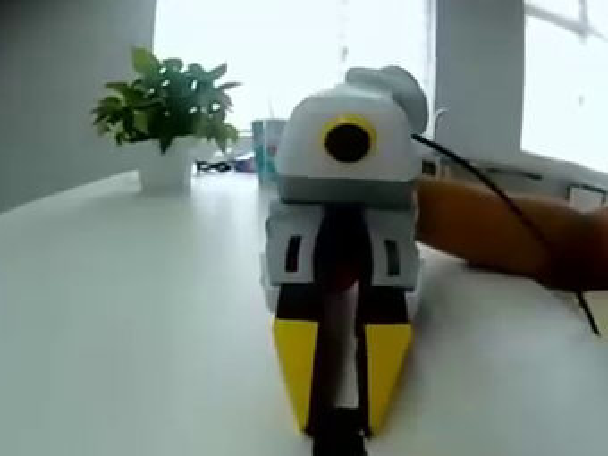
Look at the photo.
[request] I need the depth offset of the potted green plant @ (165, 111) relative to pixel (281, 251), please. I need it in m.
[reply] About 0.61 m
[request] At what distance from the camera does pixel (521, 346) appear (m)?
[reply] About 0.21 m
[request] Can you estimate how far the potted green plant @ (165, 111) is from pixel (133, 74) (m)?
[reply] About 1.74 m
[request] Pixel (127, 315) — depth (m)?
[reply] About 0.25 m
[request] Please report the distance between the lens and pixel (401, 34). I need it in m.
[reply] About 2.16 m
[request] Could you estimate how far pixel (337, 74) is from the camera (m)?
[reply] About 2.24 m
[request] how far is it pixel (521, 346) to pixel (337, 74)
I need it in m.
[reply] About 2.28 m
